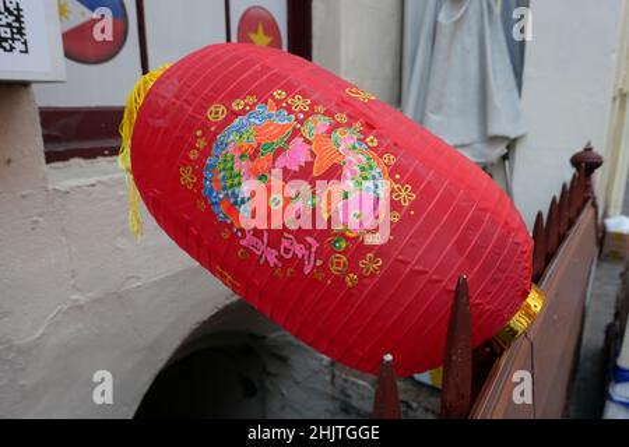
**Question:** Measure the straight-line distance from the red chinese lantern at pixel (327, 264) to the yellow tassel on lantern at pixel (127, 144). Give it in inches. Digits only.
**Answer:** 12.4

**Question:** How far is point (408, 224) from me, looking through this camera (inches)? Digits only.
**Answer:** 26.5

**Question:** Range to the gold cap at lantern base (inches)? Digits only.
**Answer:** 29.9

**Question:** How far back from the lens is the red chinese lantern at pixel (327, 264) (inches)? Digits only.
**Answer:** 26.5

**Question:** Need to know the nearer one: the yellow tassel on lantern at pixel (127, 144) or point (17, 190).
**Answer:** yellow tassel on lantern at pixel (127, 144)

